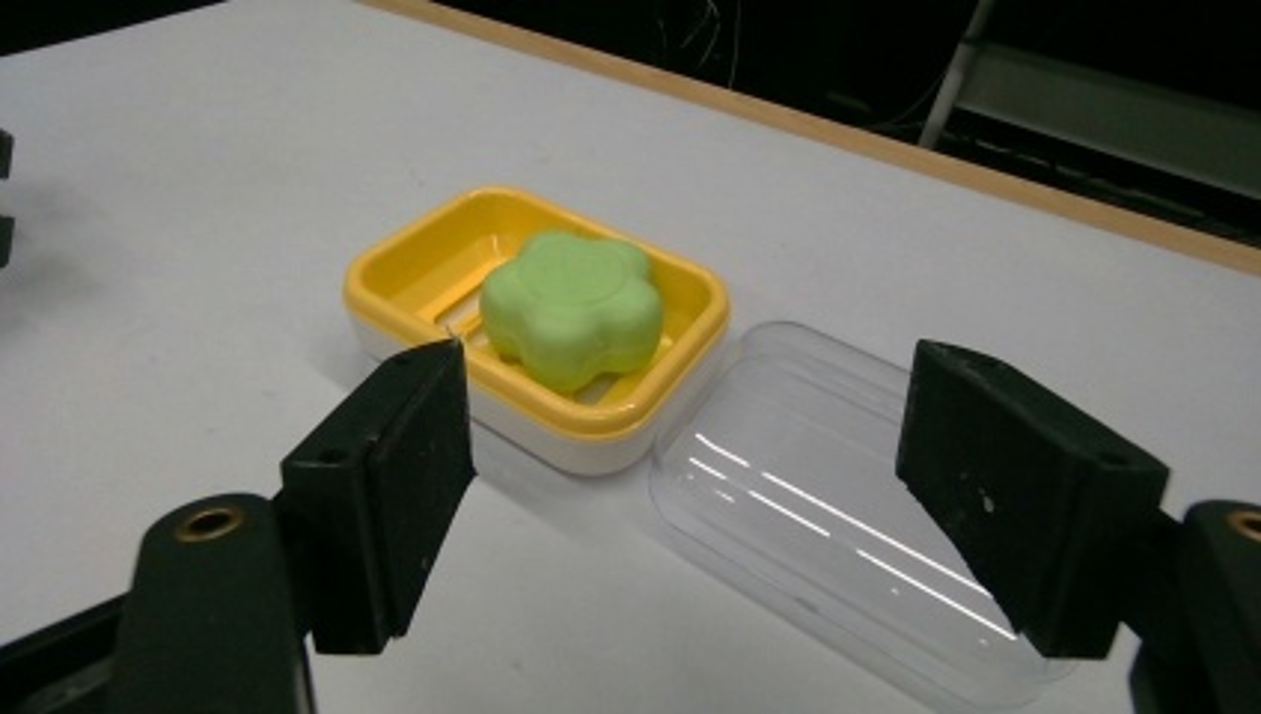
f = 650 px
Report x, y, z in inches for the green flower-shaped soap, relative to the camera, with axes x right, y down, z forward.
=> (-0.7, -0.7, 8.5)
